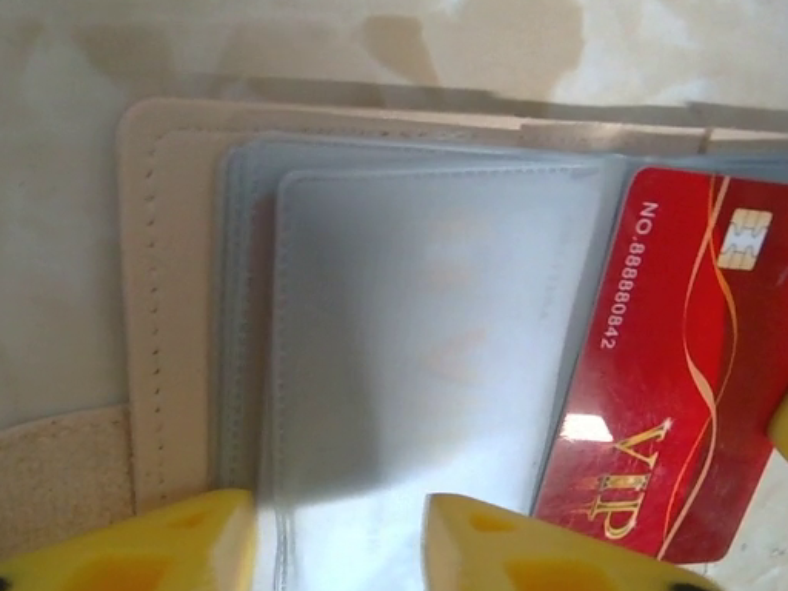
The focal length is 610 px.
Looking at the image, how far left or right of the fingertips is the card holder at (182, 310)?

2.2 centimeters left

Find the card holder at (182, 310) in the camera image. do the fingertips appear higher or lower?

lower

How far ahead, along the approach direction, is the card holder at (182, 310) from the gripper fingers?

0.6 centimeters

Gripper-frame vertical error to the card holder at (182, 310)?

3.4 centimeters up

